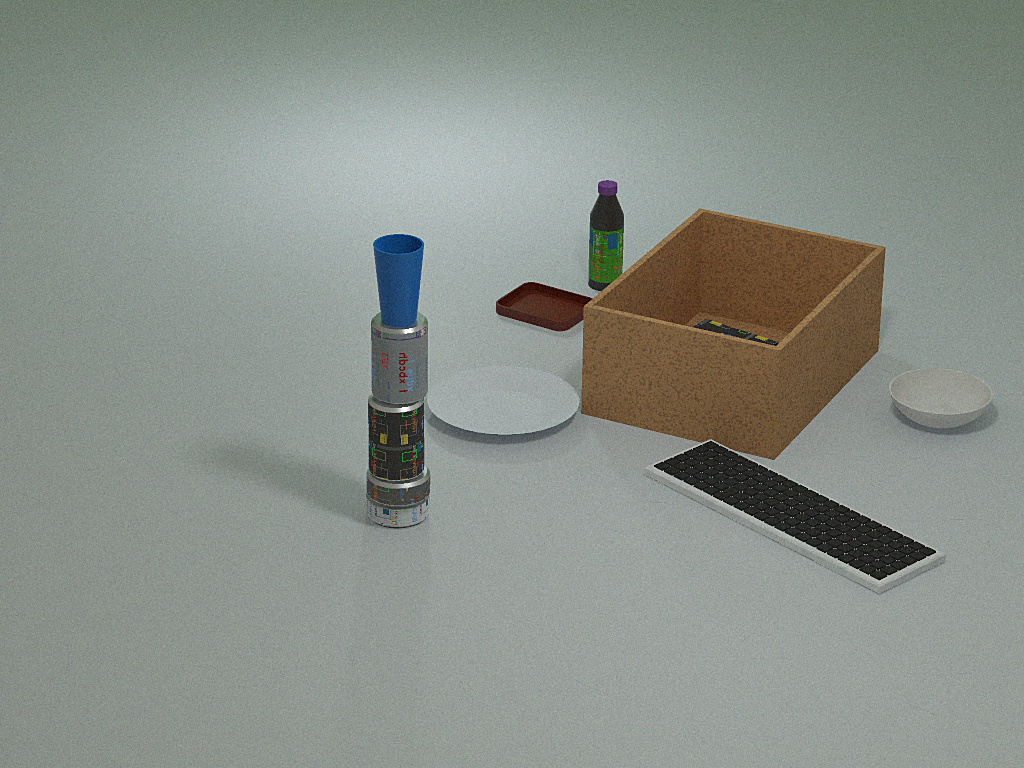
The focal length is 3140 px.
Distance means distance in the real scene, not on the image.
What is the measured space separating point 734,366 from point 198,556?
0.80 metres

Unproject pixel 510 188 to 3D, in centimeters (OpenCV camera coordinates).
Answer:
(-0.3, -32.7, 524.9)

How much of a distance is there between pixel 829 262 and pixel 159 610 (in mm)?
1234

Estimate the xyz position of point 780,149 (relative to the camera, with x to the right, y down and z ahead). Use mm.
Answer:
(463, -405, 5418)

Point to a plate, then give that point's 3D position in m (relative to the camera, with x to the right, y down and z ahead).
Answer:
(503, 400), at (-0.012, 0.024, 4.533)

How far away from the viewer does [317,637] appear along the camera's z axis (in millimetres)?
3943

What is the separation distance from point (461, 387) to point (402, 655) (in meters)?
0.73

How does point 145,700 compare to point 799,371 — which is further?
point 799,371

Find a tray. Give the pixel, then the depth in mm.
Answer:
(543,306), 4825 mm

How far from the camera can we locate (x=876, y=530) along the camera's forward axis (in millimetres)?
4176

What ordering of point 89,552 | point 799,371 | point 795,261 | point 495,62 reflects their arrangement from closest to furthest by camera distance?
point 89,552
point 799,371
point 795,261
point 495,62

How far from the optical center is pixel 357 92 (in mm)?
5637

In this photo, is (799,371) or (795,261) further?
(795,261)

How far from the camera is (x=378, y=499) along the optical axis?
417.7 cm

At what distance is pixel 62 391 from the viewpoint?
14.931ft

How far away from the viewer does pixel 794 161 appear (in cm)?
537.0

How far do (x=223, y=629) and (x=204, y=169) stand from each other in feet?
4.97

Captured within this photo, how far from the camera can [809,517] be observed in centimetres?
420.3

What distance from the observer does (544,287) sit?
4.87m
